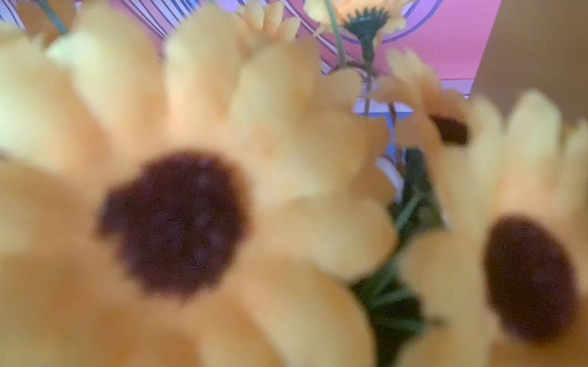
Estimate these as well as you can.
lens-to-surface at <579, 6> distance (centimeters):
10.5
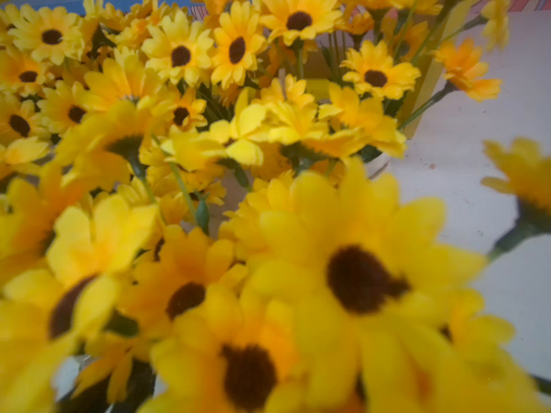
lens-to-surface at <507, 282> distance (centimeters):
18.2
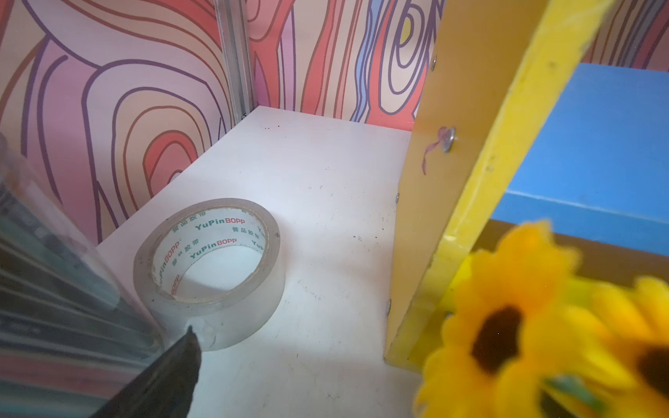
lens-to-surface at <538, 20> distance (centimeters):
5.9
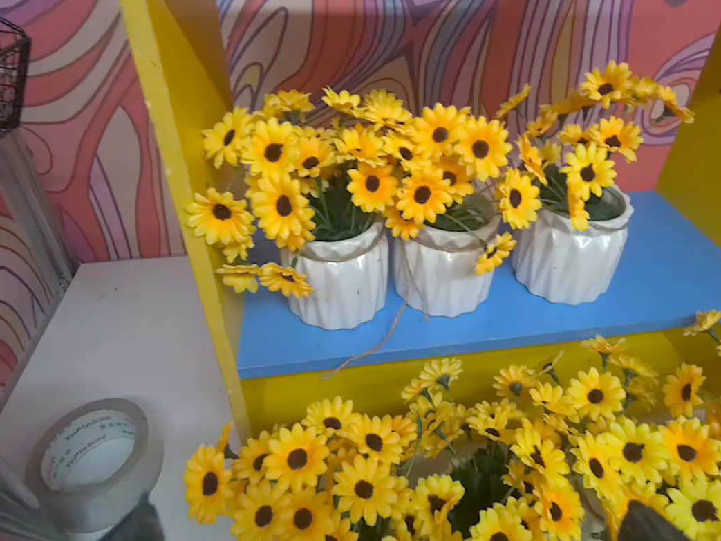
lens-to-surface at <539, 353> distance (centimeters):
39.6
